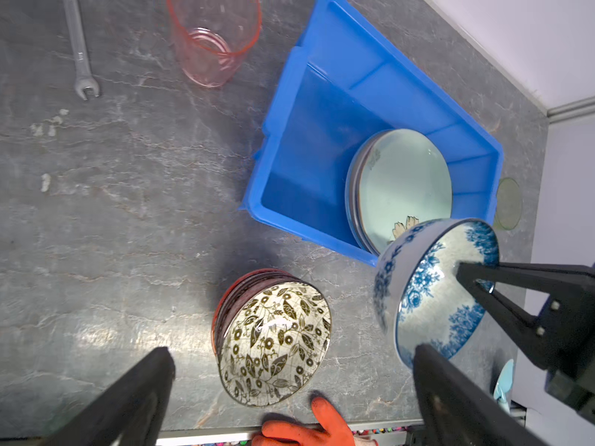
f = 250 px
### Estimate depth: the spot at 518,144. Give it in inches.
approximately 24.6 inches

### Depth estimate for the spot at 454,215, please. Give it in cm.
approximately 43.6 centimetres

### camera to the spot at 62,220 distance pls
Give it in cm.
approximately 24.4 centimetres

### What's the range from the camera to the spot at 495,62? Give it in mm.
approximately 577 millimetres

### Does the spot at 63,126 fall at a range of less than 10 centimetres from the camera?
no

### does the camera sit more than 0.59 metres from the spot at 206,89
no

